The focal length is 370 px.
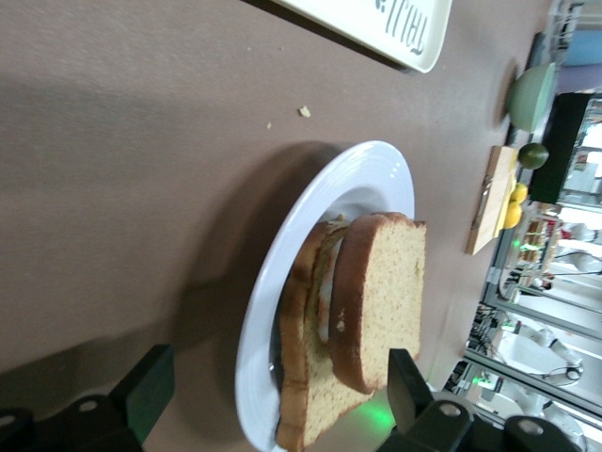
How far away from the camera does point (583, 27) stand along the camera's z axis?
0.838m

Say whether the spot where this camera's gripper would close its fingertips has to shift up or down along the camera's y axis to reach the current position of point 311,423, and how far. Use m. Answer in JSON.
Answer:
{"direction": "down", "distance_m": 0.058}

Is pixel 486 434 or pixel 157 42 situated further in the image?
pixel 157 42

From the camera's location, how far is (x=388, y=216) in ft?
0.738

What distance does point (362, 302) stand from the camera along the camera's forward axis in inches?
7.84

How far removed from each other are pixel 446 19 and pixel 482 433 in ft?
1.097

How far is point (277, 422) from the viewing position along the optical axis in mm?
223

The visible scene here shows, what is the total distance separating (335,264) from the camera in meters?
0.212

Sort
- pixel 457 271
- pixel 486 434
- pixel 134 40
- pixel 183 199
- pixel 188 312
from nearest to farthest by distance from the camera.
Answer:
pixel 486 434
pixel 134 40
pixel 183 199
pixel 188 312
pixel 457 271

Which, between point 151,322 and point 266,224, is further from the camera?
point 266,224

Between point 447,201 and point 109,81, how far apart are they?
507mm

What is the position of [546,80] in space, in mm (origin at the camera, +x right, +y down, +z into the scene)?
(465, -286, 691)

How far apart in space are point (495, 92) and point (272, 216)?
577 millimetres

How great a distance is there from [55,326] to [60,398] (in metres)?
0.032

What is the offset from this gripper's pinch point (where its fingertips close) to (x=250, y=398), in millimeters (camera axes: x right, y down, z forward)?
(-18, 27, 29)

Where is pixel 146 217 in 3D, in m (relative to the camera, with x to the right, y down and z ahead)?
(-0.065, -0.005, 0.150)

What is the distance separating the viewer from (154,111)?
0.141 metres

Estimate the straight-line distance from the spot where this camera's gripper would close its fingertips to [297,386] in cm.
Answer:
6.6

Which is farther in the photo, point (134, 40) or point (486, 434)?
point (134, 40)

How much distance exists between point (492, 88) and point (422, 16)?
1.178 feet

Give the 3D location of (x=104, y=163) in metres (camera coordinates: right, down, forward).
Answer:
(-0.072, -0.024, 0.131)

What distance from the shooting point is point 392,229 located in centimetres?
22.4

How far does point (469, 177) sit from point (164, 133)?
59.5 cm

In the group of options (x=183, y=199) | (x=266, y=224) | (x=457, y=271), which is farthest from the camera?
(x=457, y=271)

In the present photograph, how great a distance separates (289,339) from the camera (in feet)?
0.721

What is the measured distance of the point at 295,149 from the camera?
0.717ft

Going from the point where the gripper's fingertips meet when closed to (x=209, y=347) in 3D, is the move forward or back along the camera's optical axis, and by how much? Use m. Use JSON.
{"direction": "forward", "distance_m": 0.038}
